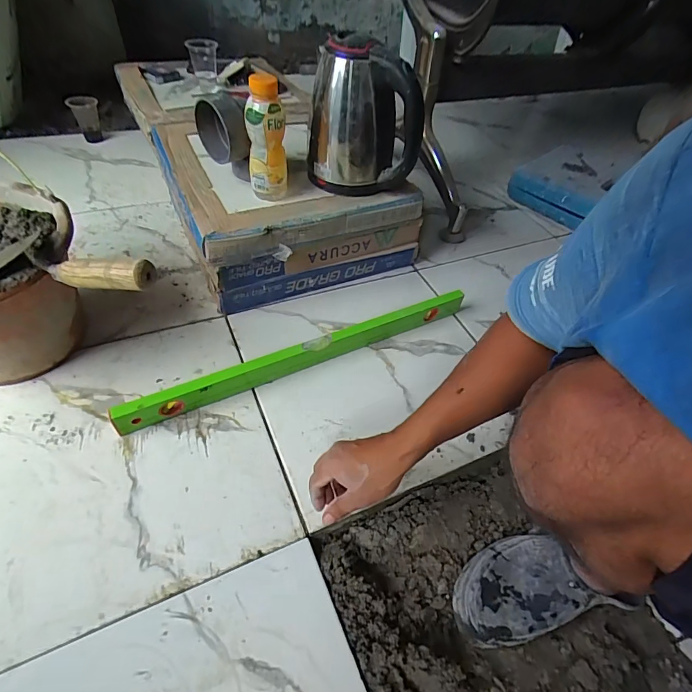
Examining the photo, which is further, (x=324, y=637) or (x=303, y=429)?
(x=303, y=429)

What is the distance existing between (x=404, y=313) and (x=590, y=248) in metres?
0.446

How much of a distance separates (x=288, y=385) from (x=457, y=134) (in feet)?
4.251

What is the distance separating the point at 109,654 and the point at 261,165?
653 mm

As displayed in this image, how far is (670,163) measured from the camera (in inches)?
8.12

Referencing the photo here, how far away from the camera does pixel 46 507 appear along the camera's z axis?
1.634 feet

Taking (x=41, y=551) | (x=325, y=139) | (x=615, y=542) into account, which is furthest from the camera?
(x=325, y=139)

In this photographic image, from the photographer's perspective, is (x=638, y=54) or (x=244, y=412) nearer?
(x=244, y=412)

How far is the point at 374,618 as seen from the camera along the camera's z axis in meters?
0.463

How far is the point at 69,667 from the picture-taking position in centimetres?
40.5

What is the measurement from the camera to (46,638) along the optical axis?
0.418 meters

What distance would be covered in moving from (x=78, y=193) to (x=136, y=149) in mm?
237

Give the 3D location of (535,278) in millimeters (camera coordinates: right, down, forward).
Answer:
(160, -57, 347)

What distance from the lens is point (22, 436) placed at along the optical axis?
0.553m

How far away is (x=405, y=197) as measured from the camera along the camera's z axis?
74.6cm

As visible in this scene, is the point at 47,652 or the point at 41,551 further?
the point at 41,551

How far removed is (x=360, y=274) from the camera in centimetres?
81.8

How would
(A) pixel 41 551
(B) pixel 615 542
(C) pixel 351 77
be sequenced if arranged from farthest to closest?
(C) pixel 351 77 → (A) pixel 41 551 → (B) pixel 615 542

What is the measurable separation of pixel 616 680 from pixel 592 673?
2.9 cm

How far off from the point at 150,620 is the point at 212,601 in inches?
2.51

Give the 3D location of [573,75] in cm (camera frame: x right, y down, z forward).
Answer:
(55.9, -66.5, 101.3)

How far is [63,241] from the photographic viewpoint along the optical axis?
1.762 ft

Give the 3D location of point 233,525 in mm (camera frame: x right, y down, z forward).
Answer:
(-139, 221, 507)
